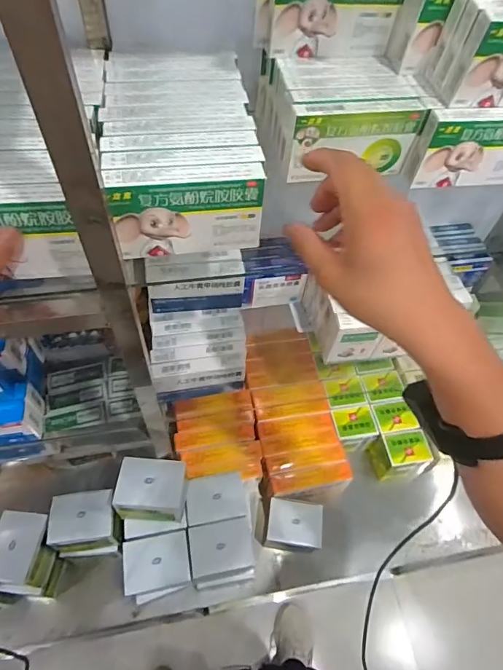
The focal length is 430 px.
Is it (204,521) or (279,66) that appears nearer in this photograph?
(279,66)

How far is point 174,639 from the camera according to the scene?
137.9 centimetres

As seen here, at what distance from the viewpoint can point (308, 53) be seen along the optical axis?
45.5 centimetres

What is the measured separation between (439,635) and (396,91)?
1.823 metres

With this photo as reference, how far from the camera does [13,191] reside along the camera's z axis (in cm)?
31.0

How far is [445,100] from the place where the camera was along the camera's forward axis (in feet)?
1.377

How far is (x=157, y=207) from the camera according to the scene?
34.4 centimetres

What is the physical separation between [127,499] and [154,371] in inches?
8.23

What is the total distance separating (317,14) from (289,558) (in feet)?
2.705

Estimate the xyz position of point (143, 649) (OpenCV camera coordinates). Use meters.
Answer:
(-0.339, 0.984, 1.347)

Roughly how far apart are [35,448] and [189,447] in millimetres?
289

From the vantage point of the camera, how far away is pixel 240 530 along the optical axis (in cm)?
69.0

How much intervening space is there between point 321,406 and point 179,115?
0.634m

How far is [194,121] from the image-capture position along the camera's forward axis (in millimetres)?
374

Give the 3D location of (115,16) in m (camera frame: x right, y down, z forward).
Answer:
(-0.135, -0.317, 0.429)

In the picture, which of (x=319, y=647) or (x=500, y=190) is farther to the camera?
(x=319, y=647)

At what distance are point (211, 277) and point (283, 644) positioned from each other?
130.3 cm

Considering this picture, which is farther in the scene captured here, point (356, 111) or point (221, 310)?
point (221, 310)

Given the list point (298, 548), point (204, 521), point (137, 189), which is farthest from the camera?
point (298, 548)

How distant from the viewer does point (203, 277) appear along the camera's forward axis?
1.880ft

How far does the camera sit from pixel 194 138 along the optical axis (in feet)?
1.185

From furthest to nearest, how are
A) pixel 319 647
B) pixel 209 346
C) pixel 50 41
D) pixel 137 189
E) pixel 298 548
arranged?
pixel 319 647 > pixel 298 548 > pixel 209 346 > pixel 137 189 > pixel 50 41

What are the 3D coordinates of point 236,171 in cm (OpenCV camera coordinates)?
(-1.2, -13.1, 34.4)
